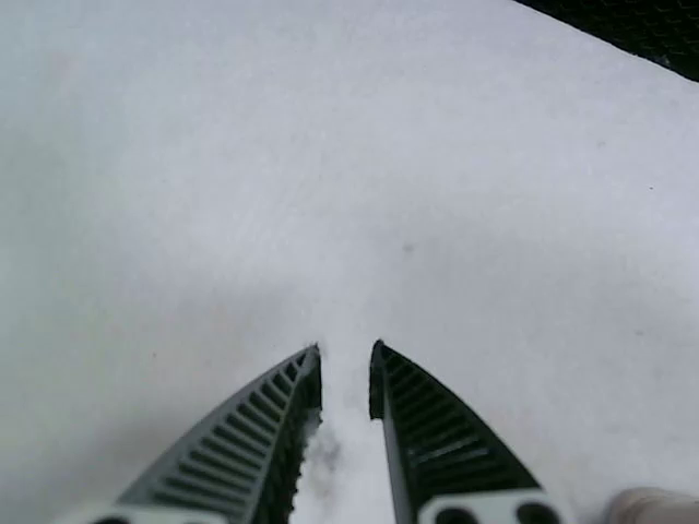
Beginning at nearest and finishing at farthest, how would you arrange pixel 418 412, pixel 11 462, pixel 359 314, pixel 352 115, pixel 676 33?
pixel 418 412
pixel 11 462
pixel 359 314
pixel 352 115
pixel 676 33

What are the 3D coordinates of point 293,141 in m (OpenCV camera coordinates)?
(-0.024, -0.052, 0.212)

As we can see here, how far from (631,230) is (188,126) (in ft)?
0.653

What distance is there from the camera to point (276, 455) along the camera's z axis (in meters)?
0.092

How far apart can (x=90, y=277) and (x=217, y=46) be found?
0.121 m

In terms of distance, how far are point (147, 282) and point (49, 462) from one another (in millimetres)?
62

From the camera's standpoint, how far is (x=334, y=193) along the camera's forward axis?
204 mm

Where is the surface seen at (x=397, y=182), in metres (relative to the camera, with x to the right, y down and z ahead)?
(0.021, -0.034, 0.212)

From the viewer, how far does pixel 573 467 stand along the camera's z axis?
174 millimetres

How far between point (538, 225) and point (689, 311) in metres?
0.072

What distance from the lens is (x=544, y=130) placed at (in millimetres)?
239

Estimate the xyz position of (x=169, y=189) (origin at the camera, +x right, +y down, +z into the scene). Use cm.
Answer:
(-6.9, -2.8, 19.2)

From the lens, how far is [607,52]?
0.882ft

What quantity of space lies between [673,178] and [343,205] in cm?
16.4

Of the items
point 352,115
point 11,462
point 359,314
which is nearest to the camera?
point 11,462

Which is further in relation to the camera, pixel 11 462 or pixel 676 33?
pixel 676 33

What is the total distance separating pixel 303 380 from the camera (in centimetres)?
11.6

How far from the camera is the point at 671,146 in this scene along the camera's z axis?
24.8 cm

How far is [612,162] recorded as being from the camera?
23.7cm

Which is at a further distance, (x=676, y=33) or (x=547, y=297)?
(x=676, y=33)

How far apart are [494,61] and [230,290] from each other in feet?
0.584

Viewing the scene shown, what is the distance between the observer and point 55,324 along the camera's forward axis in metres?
0.163

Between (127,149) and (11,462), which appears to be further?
(127,149)
